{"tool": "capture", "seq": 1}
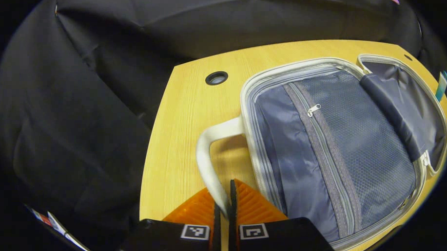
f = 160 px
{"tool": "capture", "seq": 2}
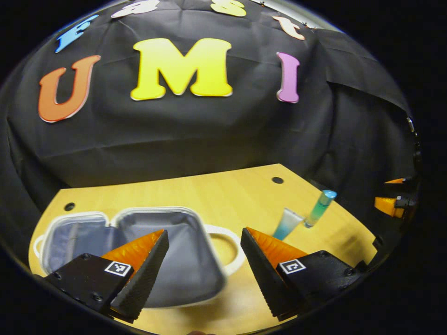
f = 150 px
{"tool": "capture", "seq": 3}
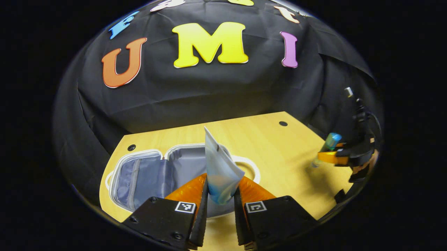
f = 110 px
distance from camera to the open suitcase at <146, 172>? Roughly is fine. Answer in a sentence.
Its depth is about 252mm.

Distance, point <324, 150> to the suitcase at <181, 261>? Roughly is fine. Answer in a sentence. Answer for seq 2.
That's roughly 888mm.

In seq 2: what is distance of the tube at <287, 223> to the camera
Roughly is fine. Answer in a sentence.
Its depth is about 243mm.

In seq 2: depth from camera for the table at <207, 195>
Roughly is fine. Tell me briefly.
About 442mm.

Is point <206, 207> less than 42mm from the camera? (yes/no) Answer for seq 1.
no

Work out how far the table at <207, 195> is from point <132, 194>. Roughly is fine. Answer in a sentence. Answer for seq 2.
I'd say 250mm.

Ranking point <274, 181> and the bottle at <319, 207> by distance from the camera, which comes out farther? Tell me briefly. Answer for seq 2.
Point <274, 181>.

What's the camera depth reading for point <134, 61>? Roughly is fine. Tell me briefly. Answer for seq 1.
About 367mm.

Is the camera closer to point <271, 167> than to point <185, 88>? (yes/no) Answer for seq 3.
yes

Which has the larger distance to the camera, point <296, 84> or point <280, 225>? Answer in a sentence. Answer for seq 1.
That's point <296, 84>.

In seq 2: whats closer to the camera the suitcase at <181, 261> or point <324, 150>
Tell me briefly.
Going with the suitcase at <181, 261>.

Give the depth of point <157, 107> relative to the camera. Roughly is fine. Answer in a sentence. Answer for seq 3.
The depth is 459mm.

